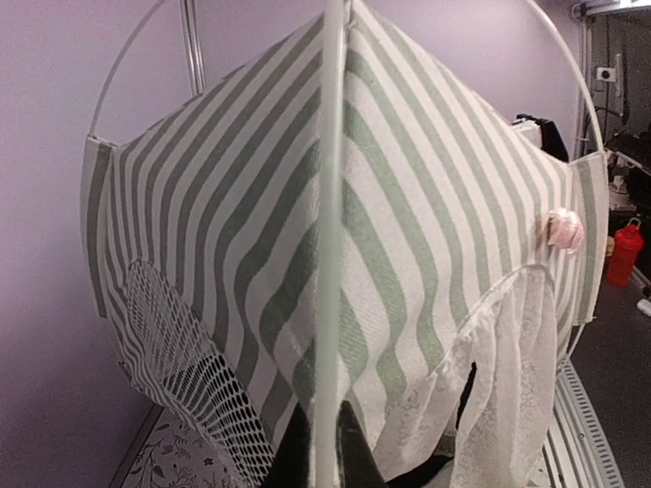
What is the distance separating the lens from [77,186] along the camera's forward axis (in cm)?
46.5

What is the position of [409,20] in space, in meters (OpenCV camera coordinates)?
(0.208, -0.524, 0.701)

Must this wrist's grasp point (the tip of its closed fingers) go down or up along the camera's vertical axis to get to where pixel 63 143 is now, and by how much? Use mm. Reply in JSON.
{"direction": "up", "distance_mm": 203}

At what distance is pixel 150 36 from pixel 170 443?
2.762 ft

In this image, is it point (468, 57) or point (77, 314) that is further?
point (468, 57)

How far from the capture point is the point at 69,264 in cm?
44.5

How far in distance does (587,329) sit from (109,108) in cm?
112.1

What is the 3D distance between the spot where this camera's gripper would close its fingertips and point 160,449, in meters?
0.604

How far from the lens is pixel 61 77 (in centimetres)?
40.3

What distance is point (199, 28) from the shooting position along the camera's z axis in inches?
30.09

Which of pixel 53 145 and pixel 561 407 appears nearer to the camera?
pixel 53 145

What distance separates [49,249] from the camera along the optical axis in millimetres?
406

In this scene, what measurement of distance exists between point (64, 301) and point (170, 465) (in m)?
0.330

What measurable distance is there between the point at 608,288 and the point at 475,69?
70.6cm

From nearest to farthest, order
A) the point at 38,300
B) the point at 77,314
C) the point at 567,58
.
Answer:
1. the point at 38,300
2. the point at 77,314
3. the point at 567,58

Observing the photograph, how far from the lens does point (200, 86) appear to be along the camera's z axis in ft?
2.708

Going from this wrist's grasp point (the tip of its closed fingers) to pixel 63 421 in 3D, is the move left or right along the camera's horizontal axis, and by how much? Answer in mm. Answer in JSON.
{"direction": "left", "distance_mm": 397}

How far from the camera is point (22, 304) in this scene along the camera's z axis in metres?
0.348

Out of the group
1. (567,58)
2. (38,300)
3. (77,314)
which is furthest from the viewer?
(567,58)

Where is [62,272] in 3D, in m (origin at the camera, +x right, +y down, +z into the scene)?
(-0.399, 0.051, 0.429)

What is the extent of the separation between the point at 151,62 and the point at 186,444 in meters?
0.783

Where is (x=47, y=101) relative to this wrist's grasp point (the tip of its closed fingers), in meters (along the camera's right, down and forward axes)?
(-0.418, -0.262, 0.289)

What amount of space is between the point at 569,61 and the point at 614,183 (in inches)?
31.80

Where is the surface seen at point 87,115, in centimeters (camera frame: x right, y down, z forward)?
(-40.2, -21.3, 47.6)

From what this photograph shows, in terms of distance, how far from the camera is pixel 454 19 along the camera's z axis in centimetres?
68.2

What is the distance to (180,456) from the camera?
0.493m
